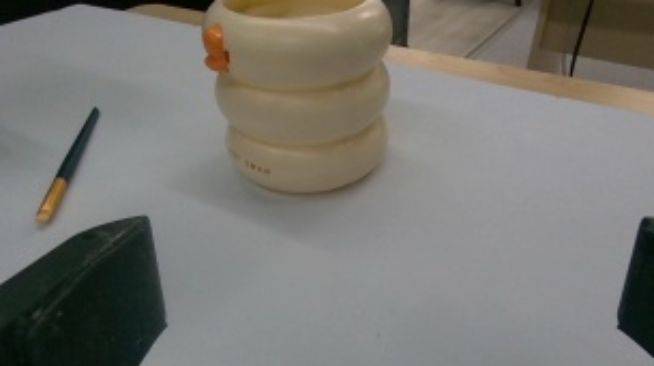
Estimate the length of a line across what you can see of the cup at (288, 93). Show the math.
True size ~ 9.6 cm
Endpoints: (215, 93), (389, 93)
Size in pixels = 389 - 215 = 174 px
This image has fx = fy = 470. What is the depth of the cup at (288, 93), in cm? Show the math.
Depth = focal length * true size / size in pixels = 470 * 9.6 / 174 = 25.9 cm
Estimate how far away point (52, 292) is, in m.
0.062
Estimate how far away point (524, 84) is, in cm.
45.4
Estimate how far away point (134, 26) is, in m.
0.526
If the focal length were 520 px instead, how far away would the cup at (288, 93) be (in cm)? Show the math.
Depth = focal length * true size / size in pixels = 520 * 9.6 / 174 = 28.7 cm
